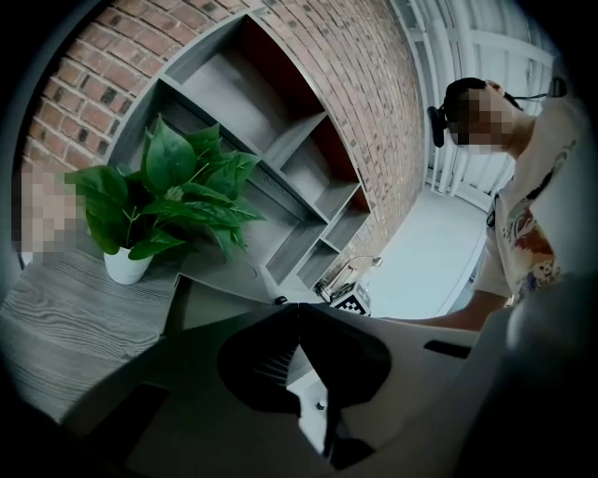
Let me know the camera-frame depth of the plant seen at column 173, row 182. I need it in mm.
Along the camera's viewing axis, the plant seen at column 173, row 182 is 131 mm out.
